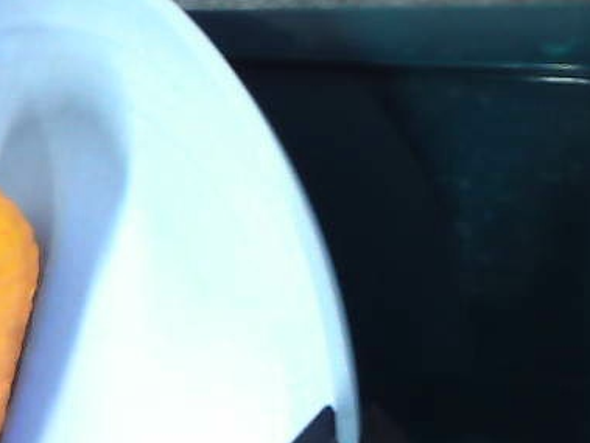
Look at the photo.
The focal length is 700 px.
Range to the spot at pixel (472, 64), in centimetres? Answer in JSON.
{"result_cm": 11.8}
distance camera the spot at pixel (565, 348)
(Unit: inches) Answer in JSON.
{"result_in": 4.4}
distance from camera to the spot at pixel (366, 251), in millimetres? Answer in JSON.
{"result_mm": 134}
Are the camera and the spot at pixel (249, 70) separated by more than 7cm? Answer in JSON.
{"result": true}
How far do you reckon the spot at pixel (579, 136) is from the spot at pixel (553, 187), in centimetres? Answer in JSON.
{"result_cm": 0.9}
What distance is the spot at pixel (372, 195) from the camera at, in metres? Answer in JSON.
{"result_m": 0.133}
